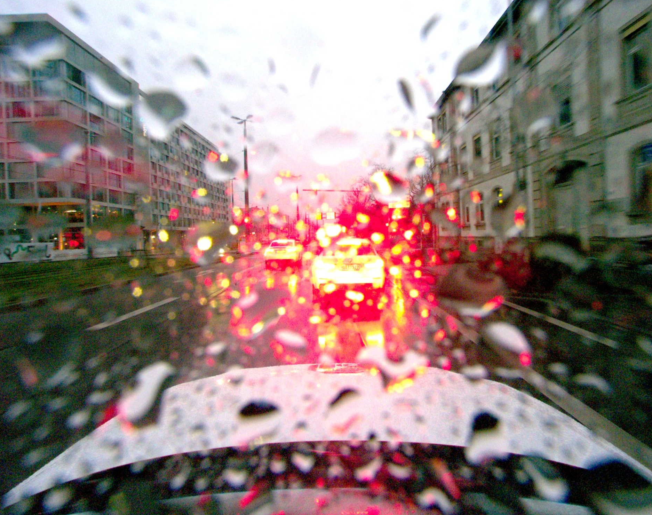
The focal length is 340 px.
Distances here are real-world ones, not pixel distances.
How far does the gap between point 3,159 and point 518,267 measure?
70824mm

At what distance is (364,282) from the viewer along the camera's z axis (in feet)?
25.2

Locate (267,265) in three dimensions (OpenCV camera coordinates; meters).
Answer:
(-3.01, 0.39, 17.58)

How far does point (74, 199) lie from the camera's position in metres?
53.5

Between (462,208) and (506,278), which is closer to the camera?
(506,278)

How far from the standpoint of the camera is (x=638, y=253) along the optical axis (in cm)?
722

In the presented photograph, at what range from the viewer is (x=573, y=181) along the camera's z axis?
13.7m

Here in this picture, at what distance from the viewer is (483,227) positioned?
845 inches

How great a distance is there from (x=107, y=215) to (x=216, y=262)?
52625 millimetres

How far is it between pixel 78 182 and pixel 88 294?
56638 mm

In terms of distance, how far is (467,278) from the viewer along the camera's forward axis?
1081 centimetres

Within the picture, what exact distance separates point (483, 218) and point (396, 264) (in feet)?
56.1

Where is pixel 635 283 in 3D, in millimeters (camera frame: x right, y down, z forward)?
(7251, 593, 7827)

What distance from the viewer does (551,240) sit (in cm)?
1491

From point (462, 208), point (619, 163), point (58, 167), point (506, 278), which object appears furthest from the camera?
point (58, 167)

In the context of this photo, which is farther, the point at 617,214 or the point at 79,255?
the point at 79,255

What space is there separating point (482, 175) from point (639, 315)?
16702mm

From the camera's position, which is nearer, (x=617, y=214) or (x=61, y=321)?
(x=61, y=321)

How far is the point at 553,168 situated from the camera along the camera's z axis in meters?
14.4

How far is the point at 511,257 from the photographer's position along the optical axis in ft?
33.2

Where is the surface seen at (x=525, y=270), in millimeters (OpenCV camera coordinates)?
(5052, 298, 8460)

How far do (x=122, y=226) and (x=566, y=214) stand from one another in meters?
71.3

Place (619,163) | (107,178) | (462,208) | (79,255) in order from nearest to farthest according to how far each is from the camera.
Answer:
1. (619,163)
2. (462,208)
3. (79,255)
4. (107,178)
